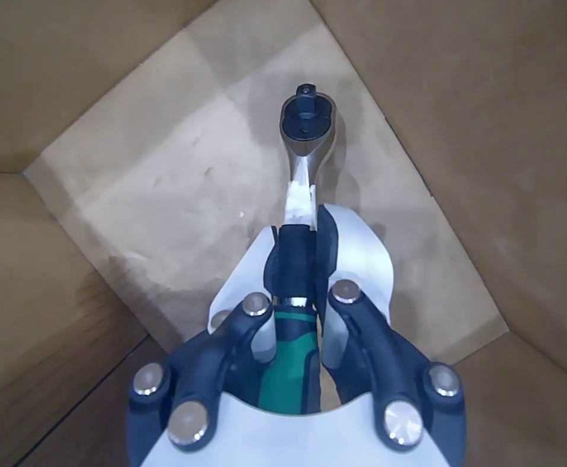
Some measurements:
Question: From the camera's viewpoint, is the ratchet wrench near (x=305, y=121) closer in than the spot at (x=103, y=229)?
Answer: yes

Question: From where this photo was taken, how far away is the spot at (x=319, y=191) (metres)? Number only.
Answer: 0.183

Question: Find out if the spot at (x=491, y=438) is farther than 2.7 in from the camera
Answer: yes

